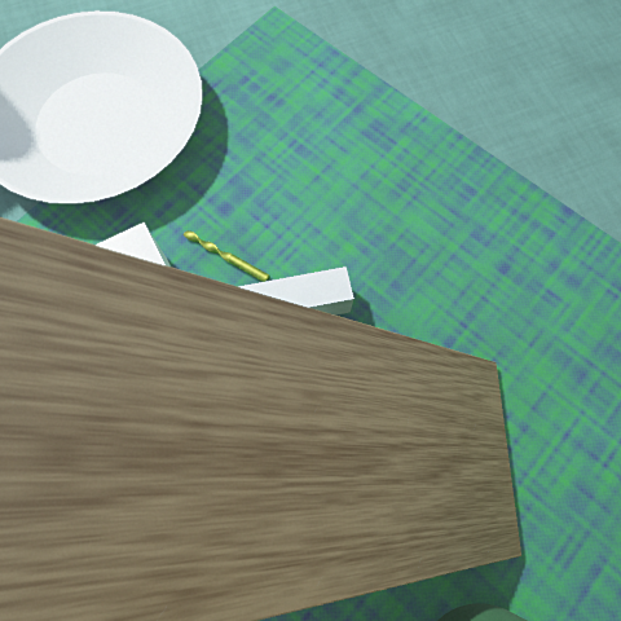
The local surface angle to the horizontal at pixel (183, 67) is 37°.
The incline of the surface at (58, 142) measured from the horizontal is 0°.
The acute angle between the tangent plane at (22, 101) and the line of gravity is 58°.
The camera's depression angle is 72°.
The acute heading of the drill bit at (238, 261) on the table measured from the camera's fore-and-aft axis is 60°.
